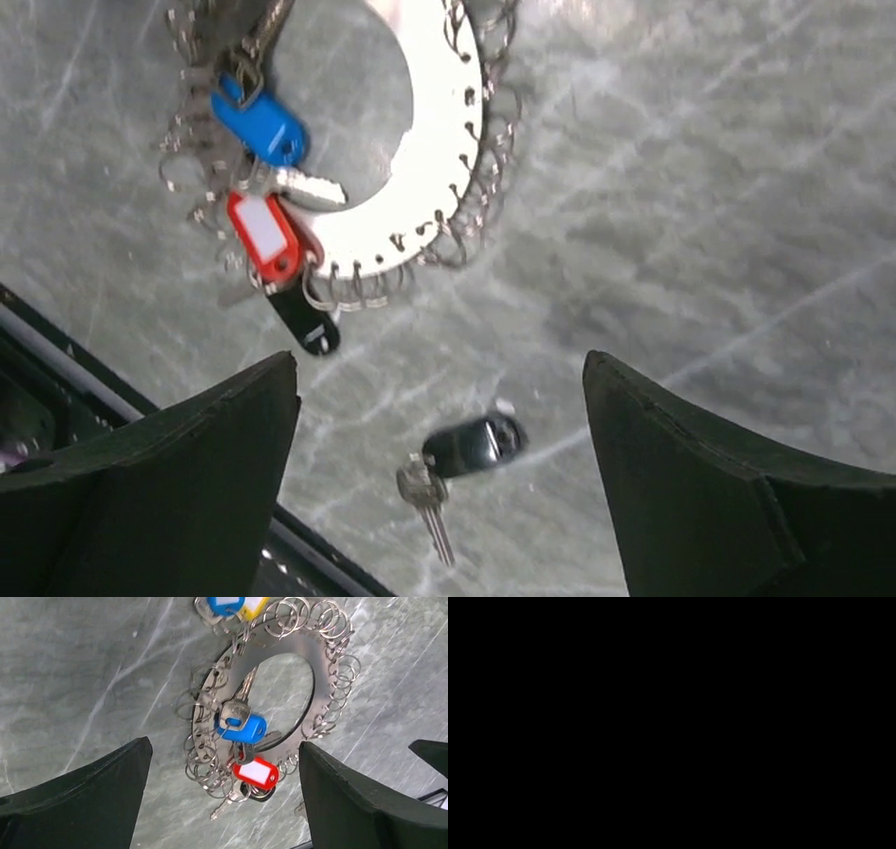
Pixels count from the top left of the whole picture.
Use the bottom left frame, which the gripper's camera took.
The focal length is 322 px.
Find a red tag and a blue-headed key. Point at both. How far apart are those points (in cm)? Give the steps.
Red tag: pixel (255, 772), depth ≈ 26.2 cm
Blue-headed key: pixel (245, 728), depth ≈ 23.8 cm
Difference in the image plane ≈ 3.9 cm
Depth difference = 26.2 - 23.8 = 2.4 cm
Total distance = sqrt(difference in the image plane^2 + depth difference^2) = sqrt(3.9^2 + 2.4^2) = 4.6 cm
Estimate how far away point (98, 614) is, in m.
0.15
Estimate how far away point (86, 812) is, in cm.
8.8
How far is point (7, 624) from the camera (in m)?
0.13
